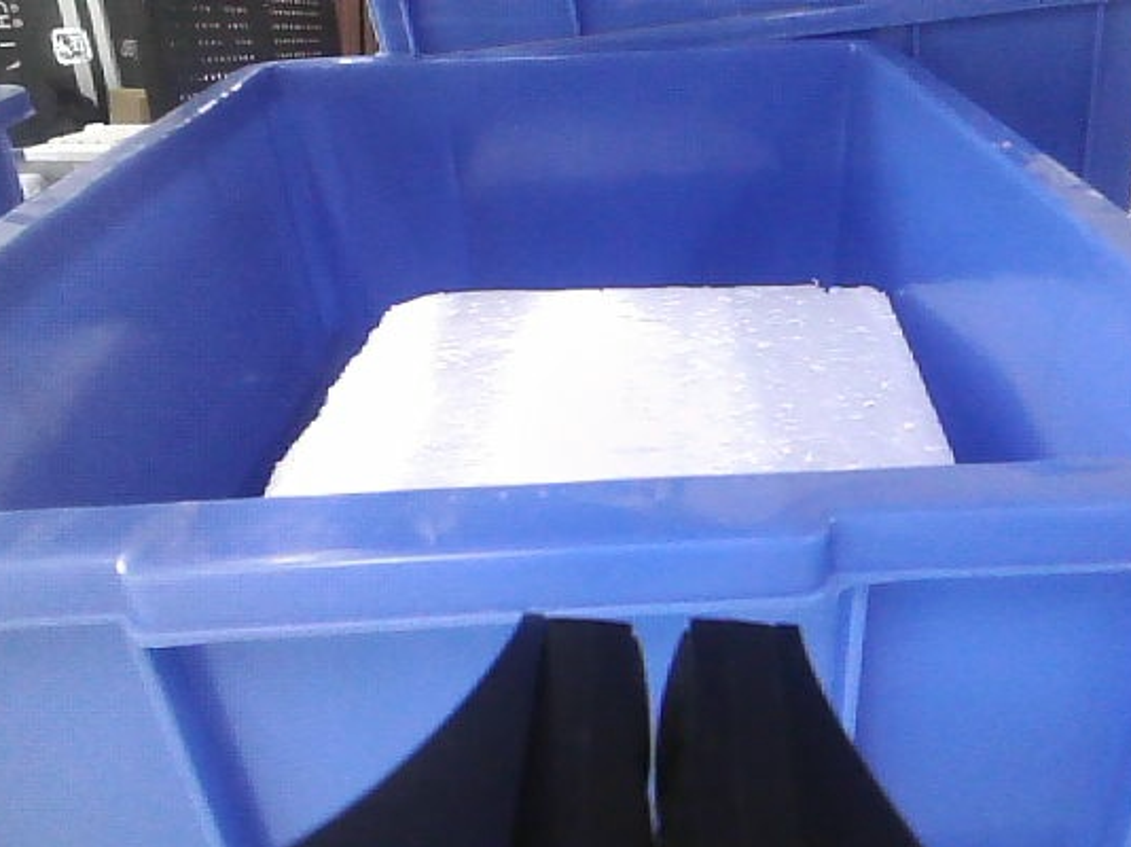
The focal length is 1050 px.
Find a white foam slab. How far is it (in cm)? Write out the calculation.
Location: (473, 390)
Edges: (329, 396), (917, 369)
Span in pixels = sqrt((917 - 329)**2 + (396 - 369)**2) = 589 px
Real span ~ 24.1 cm
Distance = focal length * real span / span in pixels = 1050 * 24.1 / 589 = 43.0 cm
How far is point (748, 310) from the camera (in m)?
0.49
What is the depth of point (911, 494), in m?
0.18
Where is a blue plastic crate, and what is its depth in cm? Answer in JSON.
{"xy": [1038, 619], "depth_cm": 21.1}
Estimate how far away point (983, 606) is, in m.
0.21
